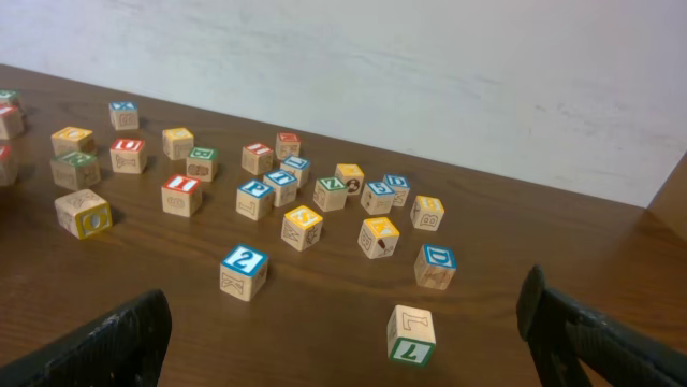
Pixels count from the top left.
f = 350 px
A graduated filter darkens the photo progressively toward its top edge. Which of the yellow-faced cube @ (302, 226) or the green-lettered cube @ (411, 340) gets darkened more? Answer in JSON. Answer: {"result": "the yellow-faced cube"}
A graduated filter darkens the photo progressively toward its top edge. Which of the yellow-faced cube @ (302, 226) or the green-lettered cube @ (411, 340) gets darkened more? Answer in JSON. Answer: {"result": "the yellow-faced cube"}
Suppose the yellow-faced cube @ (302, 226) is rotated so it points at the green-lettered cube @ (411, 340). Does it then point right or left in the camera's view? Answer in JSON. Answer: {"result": "right"}
